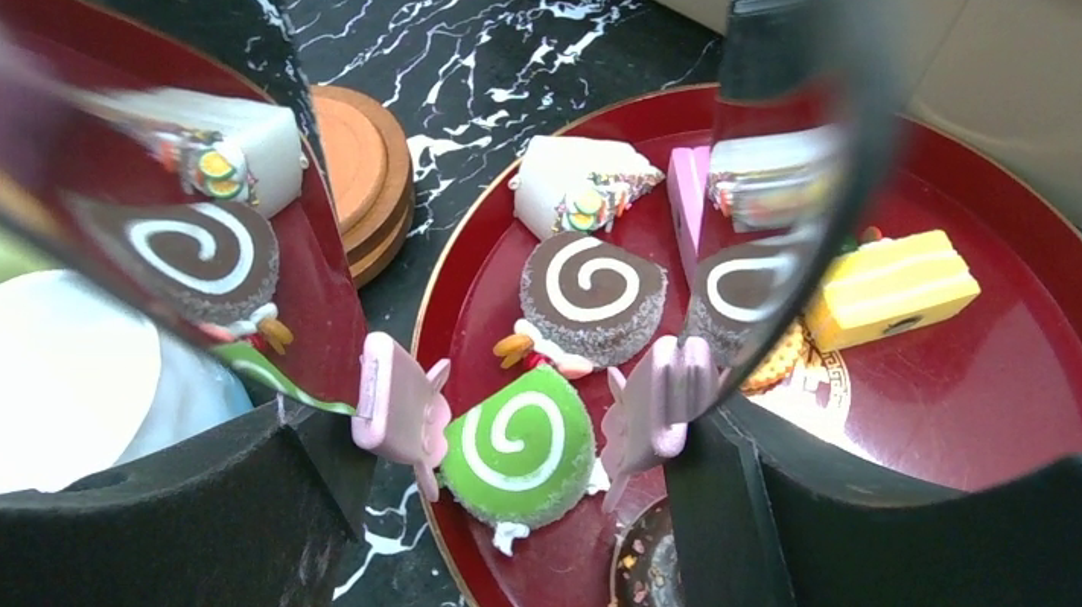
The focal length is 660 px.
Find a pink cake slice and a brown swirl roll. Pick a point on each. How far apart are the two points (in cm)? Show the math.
Pink cake slice: at (691, 158), depth ~ 30.7 cm
Brown swirl roll: at (592, 289), depth ~ 27.1 cm
Offset in the image plane ~ 7.8 cm
Depth offset = 30.7 - 27.1 = 3.6 cm
Straight-line distance = sqrt(offset in the image plane**2 + depth offset**2) = sqrt(7.8**2 + 3.6**2) = 8.6 cm
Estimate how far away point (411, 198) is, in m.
0.316
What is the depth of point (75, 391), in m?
0.208
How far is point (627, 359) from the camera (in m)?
0.284
